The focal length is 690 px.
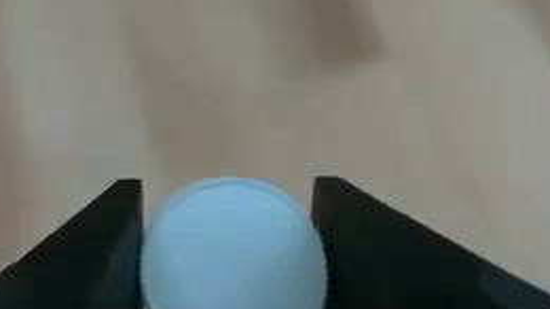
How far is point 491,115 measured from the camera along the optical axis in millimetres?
235

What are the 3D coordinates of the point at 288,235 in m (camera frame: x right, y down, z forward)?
(0.001, 0.011, 0.095)

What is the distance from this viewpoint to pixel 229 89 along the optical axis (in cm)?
23.8

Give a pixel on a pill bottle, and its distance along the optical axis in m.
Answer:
(231, 274), 0.092 m

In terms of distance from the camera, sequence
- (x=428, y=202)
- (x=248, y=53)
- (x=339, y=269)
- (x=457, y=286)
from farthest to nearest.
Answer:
(x=248, y=53)
(x=428, y=202)
(x=339, y=269)
(x=457, y=286)

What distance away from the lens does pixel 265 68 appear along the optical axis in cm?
24.2

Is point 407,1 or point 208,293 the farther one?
point 407,1

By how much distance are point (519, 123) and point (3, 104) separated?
17.5 cm

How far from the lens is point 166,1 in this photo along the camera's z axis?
0.834 feet

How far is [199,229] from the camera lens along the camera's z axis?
93 mm

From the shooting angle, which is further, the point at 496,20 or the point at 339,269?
the point at 496,20

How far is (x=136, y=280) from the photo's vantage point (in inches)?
3.56

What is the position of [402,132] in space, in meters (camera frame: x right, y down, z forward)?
(0.041, -0.008, 0.232)

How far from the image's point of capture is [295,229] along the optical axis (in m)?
0.095

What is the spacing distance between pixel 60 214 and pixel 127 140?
0.109 feet

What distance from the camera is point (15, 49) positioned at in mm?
244

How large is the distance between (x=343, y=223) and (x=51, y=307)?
42mm
